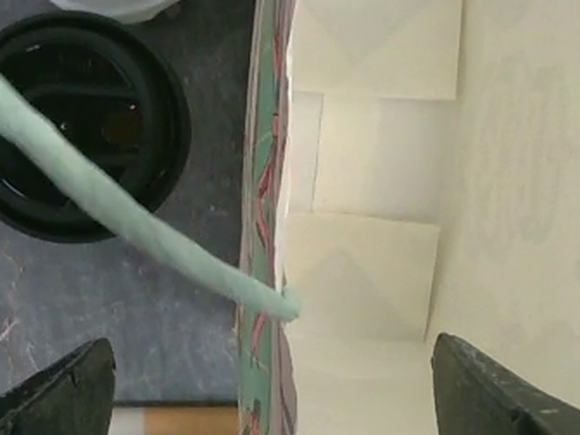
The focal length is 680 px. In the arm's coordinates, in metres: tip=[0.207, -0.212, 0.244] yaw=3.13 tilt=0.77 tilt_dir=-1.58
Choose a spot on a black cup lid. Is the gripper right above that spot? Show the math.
Black cup lid: at (116, 100)
Where the gripper would land: (278, 255)
Error right in the image ≈ -0.059 m
Error up in the image ≈ 0.068 m
Image right, in the arm's axes = (cos(yaw), sin(yaw)) = (cos(3.13), sin(3.13)) = (-1.000, 0.012)
Image up, in the arm's axes = (-sin(yaw), cos(yaw)) = (-0.012, -1.000)
Move = error right × image right + error up × image up = -0.059 × (-1.000, 0.012) + 0.068 × (-0.012, -1.000) = (0.058, -0.069) m
Goal = tip + move = (0.207, -0.212) + (0.058, -0.069) = (0.265, -0.281) m
Distance to move = √(0.058² + (-0.069)²) = 0.090 m
Lined up (within 0.02 m)? 0.090 ≥ 0.02, so no
